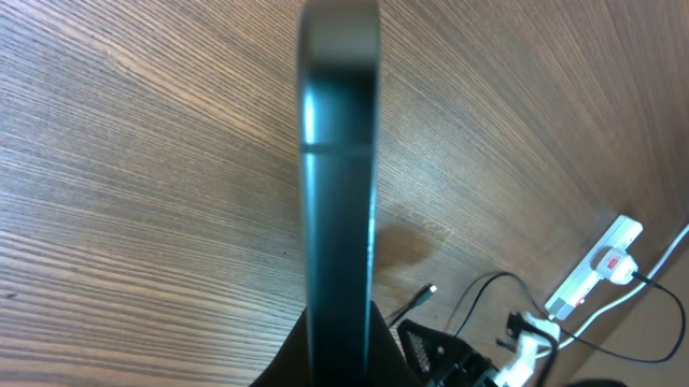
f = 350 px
distant one of point (x=504, y=26), point (x=275, y=142): Point (x=504, y=26)
dist point (x=163, y=268) to point (x=615, y=99): 54 cm
depth order point (x=257, y=182) vs point (x=407, y=278) - farther: Point (x=407, y=278)
point (x=449, y=44) z-depth: 29 cm
point (x=163, y=268) or point (x=615, y=99) farther away: Point (x=615, y=99)
